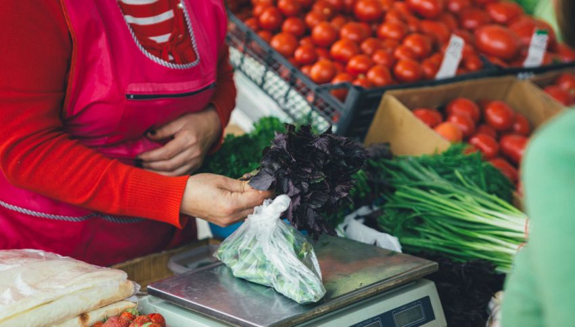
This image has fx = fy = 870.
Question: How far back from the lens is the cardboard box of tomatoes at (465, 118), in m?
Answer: From the viewpoint of this photo, the cardboard box of tomatoes at (465, 118) is 1.772m away.

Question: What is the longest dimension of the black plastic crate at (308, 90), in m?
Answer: In real life, the black plastic crate at (308, 90) is about 0.544m long.

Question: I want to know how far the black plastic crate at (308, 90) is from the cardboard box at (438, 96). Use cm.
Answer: The black plastic crate at (308, 90) and the cardboard box at (438, 96) are 27.2cm apart.

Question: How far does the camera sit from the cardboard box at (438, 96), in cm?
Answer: Along the camera's viewing axis, the cardboard box at (438, 96) is 179.9cm out.

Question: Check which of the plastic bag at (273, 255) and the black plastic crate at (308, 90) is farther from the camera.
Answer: Between the plastic bag at (273, 255) and the black plastic crate at (308, 90), the one lying at greater depth is the black plastic crate.

